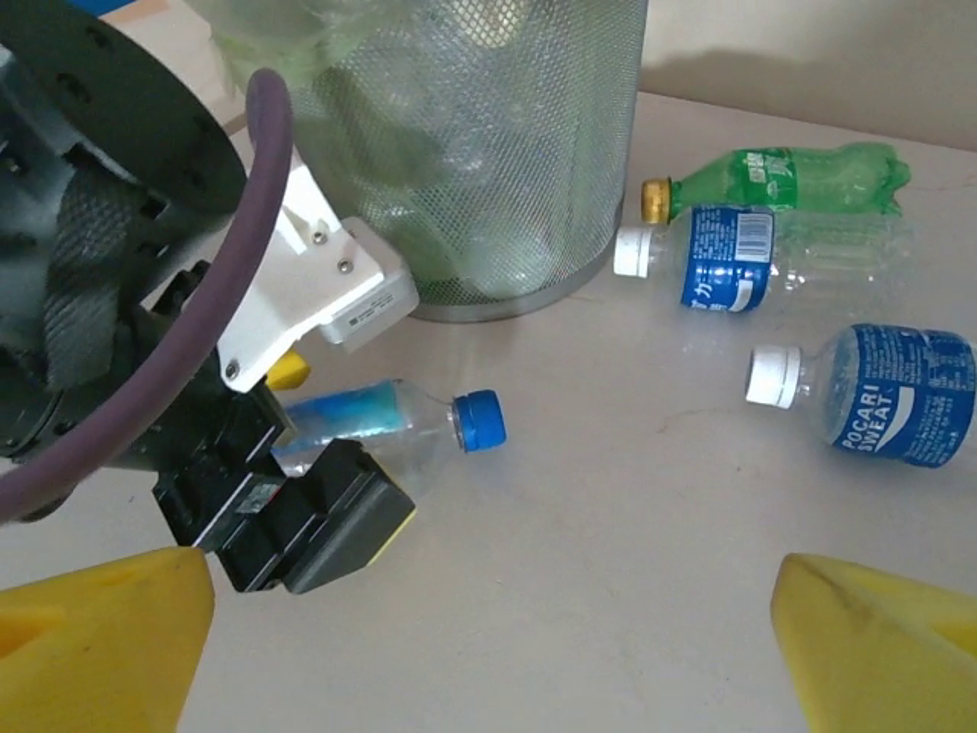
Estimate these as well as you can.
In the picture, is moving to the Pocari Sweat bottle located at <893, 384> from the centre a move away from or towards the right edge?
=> towards
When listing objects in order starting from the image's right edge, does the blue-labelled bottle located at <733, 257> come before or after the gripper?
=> before
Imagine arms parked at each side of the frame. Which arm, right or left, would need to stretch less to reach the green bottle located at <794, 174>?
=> right
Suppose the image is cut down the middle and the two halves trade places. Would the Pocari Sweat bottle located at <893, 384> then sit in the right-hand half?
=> no
